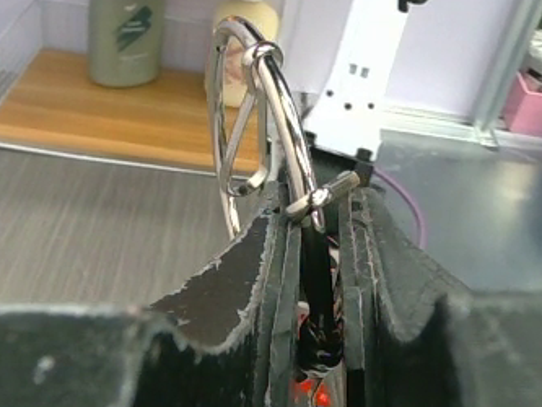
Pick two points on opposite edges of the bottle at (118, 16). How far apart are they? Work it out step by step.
True size: about 8.0 cm
Edge pixels: (88, 16), (161, 16)
Size in the image = 161 - 88 = 73 px
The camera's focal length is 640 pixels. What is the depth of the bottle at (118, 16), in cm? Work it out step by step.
Depth = focal length * true size / size in the image = 640 * 8.0 / 73 = 70.1 cm
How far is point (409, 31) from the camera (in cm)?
82.3
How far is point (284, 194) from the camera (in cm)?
13.1
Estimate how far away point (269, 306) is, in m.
0.078
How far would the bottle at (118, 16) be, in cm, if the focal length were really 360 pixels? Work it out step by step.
Depth = focal length * true size / size in the image = 360 * 8.0 / 73 = 39.5 cm
